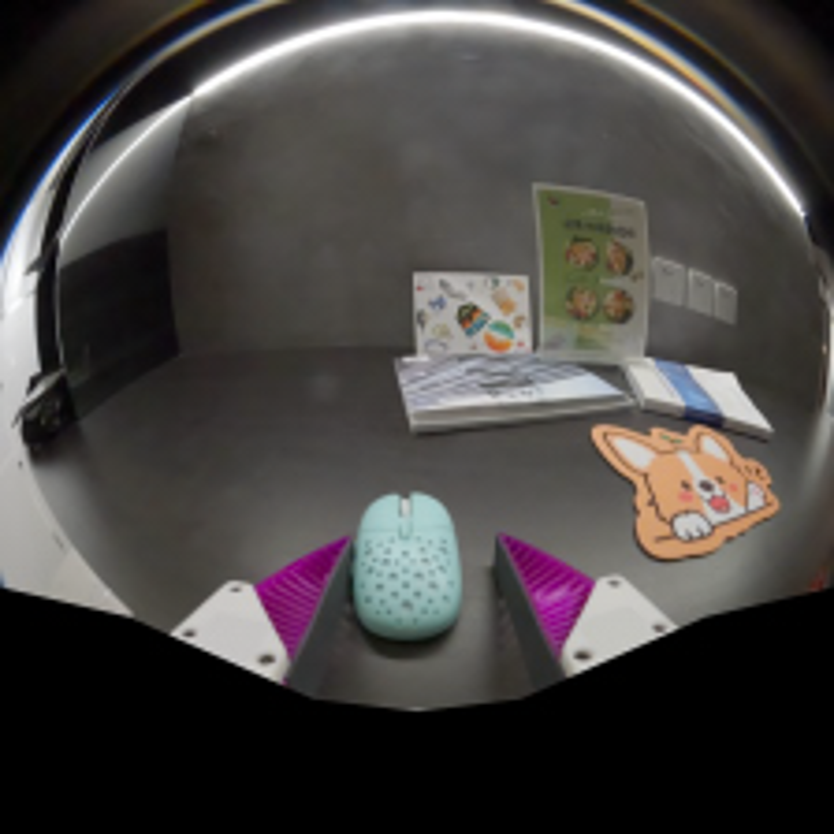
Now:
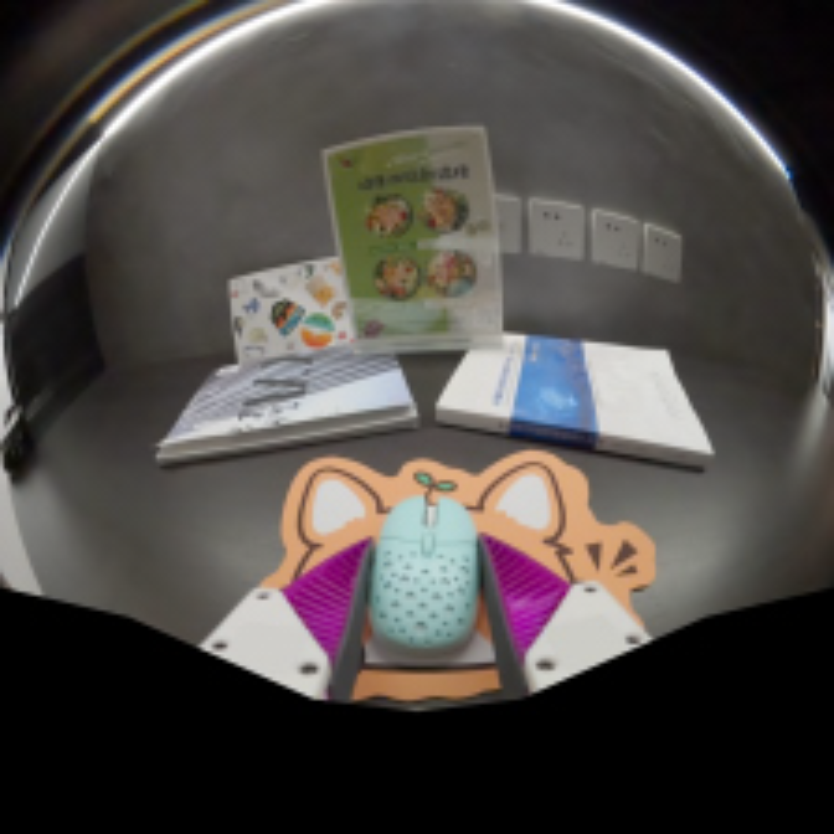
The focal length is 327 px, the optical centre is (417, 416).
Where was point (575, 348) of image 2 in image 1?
[683, 368]
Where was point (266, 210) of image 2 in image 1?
[450, 218]
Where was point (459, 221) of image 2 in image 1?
[627, 269]
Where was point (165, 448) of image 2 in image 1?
[420, 415]
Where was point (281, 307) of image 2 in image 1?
[467, 309]
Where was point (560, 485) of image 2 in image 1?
[722, 443]
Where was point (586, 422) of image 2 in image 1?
[717, 410]
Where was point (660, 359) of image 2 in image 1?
[730, 379]
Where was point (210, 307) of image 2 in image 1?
[366, 298]
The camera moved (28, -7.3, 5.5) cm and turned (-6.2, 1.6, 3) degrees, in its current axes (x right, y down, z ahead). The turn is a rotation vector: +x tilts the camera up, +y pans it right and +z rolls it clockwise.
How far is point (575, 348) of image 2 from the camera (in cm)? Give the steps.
In image 1: (683, 368)
Lens distortion: too large to triangulate
Depth by eye ≈ 41.1 cm
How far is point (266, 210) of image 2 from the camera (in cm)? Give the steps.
In image 1: (450, 218)
Lens distortion: too large to triangulate
Depth by eye ≈ 41.9 cm
